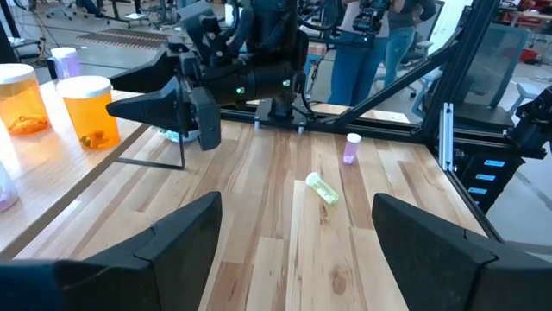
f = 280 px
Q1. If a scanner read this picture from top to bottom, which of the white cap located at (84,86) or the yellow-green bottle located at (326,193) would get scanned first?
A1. the white cap

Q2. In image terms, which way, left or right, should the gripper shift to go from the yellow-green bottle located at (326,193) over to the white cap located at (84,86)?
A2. left

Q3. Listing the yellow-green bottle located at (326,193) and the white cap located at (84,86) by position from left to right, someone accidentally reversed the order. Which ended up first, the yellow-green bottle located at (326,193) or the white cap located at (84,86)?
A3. the yellow-green bottle

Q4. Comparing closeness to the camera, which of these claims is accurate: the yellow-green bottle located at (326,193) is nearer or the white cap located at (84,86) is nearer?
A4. the white cap is nearer

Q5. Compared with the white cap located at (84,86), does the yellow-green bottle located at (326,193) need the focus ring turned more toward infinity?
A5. yes

